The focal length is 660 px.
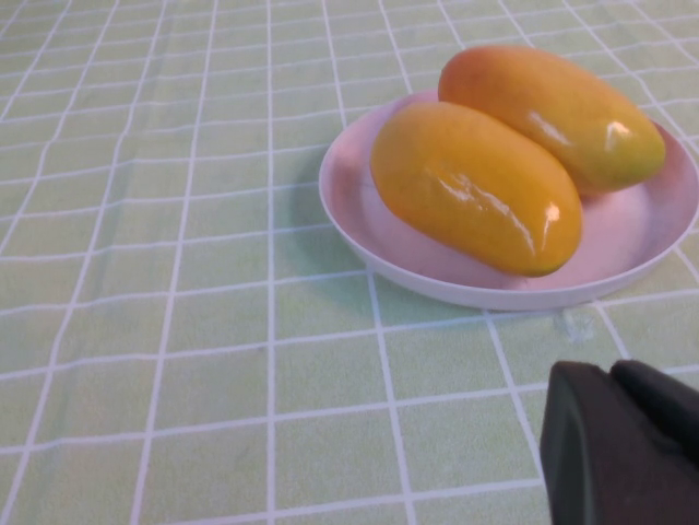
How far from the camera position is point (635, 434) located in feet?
0.280

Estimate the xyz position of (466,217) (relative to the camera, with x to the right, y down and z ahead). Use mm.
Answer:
(52, -23, 283)

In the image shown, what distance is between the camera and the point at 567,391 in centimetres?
10.1

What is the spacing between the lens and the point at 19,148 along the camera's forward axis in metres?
0.449

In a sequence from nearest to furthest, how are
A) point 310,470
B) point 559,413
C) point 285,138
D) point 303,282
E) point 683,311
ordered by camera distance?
point 559,413 → point 310,470 → point 683,311 → point 303,282 → point 285,138

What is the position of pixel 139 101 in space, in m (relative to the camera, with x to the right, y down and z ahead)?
(-0.151, -0.124, 0.486)

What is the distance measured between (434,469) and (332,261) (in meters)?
0.125

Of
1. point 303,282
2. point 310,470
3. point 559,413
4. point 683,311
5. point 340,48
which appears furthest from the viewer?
point 340,48

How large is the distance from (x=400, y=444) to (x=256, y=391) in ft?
0.213

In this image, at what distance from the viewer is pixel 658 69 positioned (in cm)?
45.0

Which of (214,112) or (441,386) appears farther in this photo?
(214,112)

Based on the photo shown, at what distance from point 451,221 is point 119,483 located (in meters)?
0.170

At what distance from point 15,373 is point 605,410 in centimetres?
27.3

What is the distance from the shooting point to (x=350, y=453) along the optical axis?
0.815ft

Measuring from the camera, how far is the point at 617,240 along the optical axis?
12.58 inches

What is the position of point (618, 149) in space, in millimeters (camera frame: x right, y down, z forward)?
(126, -56, 305)

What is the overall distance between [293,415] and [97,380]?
9.0cm

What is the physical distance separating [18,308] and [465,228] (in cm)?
22.0

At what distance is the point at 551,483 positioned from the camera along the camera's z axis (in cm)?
10.8

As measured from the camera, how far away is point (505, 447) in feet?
0.802

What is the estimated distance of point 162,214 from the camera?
0.375 m

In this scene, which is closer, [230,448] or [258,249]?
[230,448]

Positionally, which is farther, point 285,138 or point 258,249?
point 285,138
